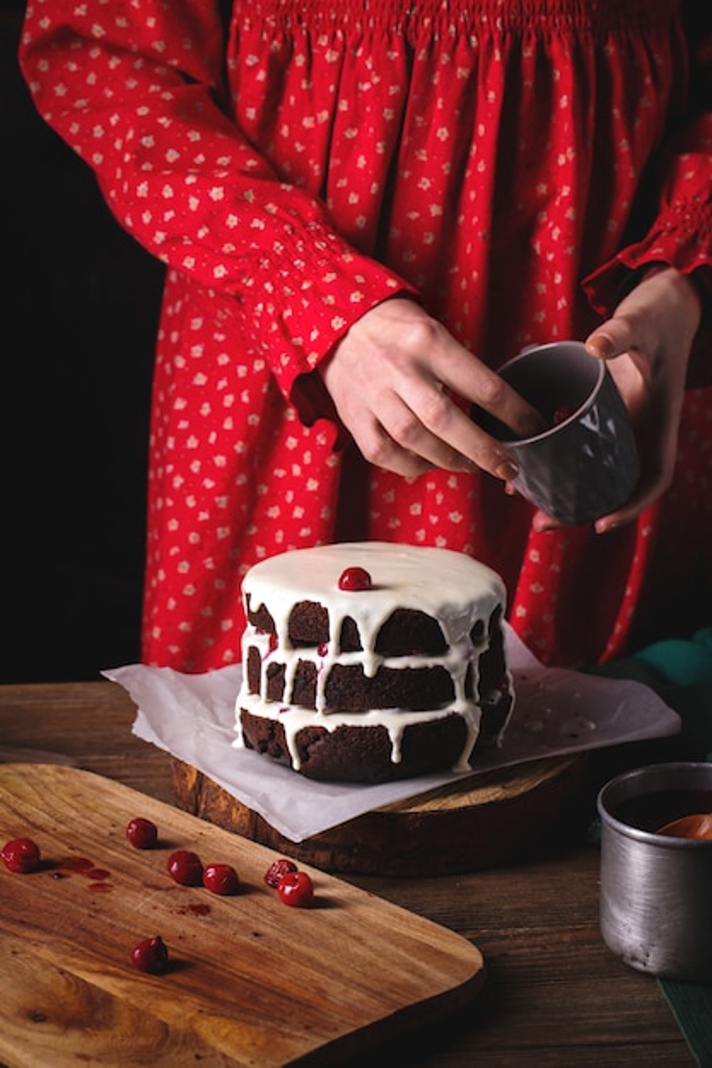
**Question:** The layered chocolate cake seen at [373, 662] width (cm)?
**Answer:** I'd say 14.8 cm.

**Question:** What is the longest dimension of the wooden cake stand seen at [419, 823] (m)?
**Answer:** My estimate is 0.221 m.

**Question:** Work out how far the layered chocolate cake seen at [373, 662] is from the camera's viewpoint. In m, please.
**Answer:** I'd say 1.225 m.

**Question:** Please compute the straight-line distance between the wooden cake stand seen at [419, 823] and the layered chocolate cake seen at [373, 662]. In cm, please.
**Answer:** Best guess: 9.7 cm.

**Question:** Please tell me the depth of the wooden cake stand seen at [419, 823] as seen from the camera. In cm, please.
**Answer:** Estimated at 118.7 cm.

